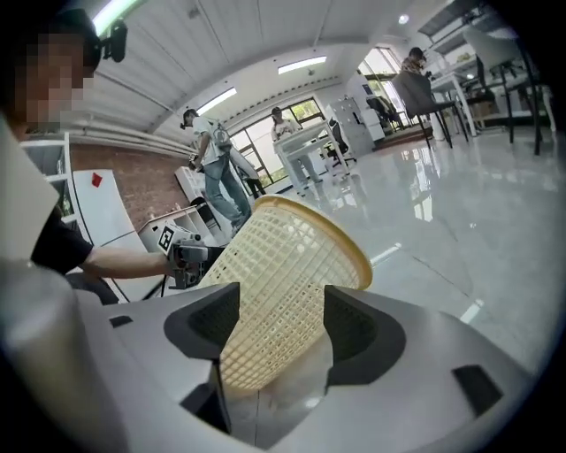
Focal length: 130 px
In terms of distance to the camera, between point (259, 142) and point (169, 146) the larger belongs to point (259, 142).
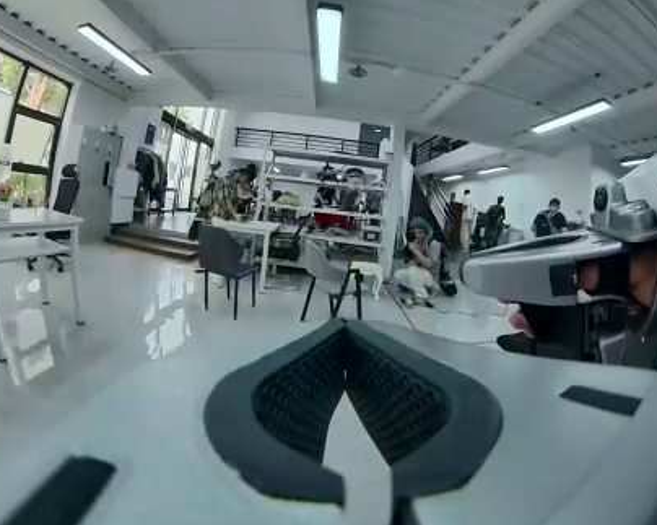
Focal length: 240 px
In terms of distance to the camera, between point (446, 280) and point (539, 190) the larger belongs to point (539, 190).
